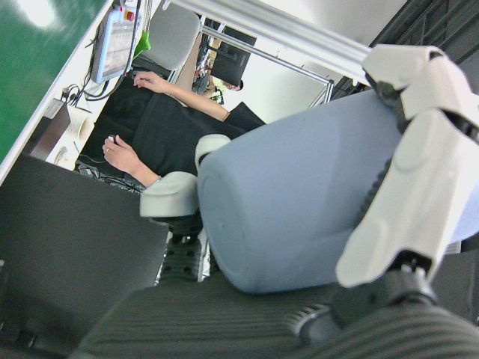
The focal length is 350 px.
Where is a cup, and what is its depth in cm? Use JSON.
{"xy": [299, 217], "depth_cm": 9.8}
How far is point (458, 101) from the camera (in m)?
0.076
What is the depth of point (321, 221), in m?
0.098
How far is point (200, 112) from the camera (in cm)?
141.5
